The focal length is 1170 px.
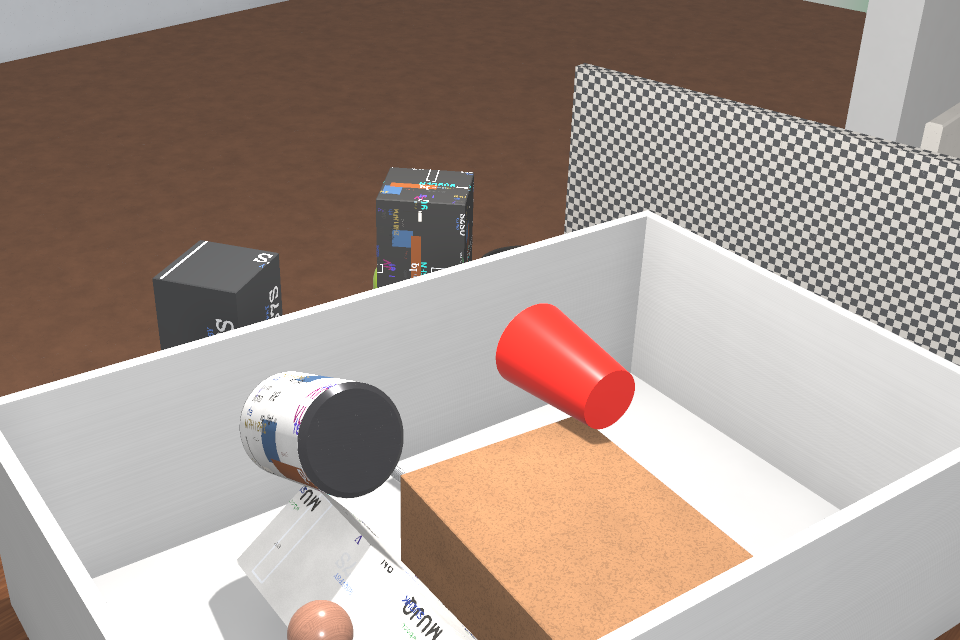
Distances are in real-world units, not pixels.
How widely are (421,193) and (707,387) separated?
1.035 feet

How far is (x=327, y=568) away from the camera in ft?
2.48

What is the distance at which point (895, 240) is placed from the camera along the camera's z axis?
1.26 m

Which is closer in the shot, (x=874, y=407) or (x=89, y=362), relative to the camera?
(x=874, y=407)

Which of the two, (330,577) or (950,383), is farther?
(950,383)

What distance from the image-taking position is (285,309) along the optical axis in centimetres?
266.7

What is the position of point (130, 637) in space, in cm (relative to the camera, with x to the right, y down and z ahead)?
(-24.3, 22.1, 81.4)

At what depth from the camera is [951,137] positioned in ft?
7.08

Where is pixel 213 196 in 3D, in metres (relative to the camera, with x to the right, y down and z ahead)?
(-0.735, -0.341, 3.222)

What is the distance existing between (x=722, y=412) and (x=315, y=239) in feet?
6.80

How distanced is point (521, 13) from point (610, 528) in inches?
177.73

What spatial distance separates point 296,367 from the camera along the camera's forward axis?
896 mm

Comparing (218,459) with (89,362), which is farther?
(89,362)

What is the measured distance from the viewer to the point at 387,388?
0.96 metres

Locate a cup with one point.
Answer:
(564, 367)

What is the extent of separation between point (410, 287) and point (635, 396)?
285 millimetres

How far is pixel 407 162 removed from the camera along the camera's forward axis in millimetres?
3485

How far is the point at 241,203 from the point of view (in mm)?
3186
